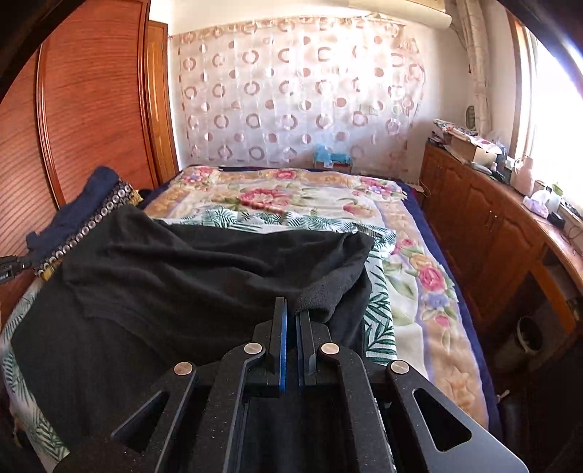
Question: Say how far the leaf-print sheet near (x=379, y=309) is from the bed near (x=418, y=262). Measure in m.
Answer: 0.55

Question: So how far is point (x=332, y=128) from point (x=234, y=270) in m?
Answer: 1.79

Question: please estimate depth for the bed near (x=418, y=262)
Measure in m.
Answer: 0.65

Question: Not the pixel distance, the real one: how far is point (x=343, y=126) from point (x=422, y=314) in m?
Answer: 1.64

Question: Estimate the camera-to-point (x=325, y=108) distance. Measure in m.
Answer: 1.57

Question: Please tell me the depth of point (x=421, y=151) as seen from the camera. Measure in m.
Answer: 1.58

